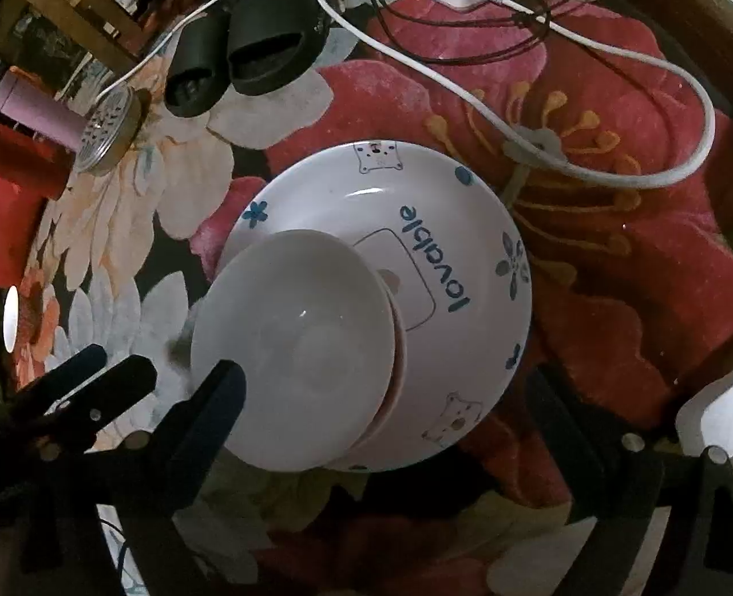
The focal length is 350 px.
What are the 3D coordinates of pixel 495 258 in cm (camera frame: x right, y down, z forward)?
(6.9, -2.1, 17.9)

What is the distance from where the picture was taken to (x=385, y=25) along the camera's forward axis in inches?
10.67

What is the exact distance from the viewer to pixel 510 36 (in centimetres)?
23.2

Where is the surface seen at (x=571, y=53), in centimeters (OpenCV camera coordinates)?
(18.1, -21.3, 21.4)

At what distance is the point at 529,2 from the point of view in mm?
230

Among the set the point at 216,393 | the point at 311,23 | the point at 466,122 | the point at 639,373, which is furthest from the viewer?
the point at 311,23

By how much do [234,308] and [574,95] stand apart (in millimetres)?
291

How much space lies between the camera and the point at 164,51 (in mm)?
391

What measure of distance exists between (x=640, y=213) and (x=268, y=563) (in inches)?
15.95

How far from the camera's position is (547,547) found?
0.560 feet

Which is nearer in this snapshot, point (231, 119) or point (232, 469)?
point (232, 469)

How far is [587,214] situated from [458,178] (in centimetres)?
10.4

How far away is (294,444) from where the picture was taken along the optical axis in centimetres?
14.0

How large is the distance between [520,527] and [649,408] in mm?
117

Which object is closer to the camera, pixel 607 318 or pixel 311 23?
pixel 607 318

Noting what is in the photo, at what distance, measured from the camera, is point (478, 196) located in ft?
0.573

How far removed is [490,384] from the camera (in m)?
0.157

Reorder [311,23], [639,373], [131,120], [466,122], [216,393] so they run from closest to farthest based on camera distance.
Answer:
1. [216,393]
2. [639,373]
3. [466,122]
4. [311,23]
5. [131,120]

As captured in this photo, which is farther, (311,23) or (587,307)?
(311,23)

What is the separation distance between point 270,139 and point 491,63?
0.680 feet

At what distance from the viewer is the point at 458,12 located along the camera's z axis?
0.822ft

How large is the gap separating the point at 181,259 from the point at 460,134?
0.875 ft

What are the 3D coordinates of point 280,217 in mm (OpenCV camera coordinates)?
(-57, -53, 222)
